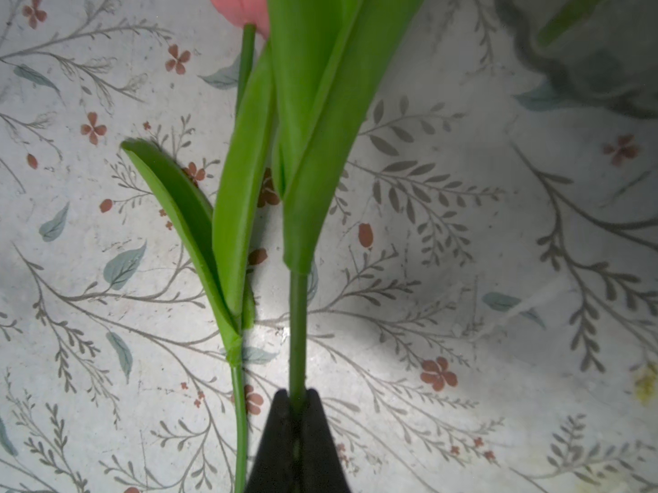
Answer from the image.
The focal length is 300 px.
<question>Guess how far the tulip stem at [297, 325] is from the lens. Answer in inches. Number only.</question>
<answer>3.3</answer>
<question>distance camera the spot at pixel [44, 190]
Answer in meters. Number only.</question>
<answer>0.146</answer>
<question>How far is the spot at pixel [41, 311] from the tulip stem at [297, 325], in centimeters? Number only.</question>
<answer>16.8</answer>
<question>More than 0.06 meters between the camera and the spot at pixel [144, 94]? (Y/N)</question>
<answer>Y</answer>
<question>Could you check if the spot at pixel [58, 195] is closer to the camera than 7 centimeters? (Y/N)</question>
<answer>N</answer>
